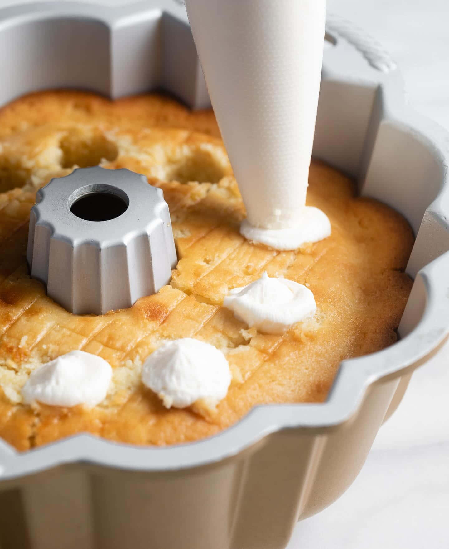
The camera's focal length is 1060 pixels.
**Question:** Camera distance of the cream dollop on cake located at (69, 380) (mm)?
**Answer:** 328 mm

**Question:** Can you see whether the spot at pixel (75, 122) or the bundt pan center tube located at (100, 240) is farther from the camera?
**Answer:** The spot at pixel (75, 122)

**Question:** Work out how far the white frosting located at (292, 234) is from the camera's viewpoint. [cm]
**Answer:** 38.6 cm

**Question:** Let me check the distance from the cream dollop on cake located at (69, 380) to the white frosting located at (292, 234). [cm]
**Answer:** 10.4 cm

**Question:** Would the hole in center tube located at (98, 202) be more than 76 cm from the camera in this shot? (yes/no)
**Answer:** No

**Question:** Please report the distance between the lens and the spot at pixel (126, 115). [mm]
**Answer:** 458 mm

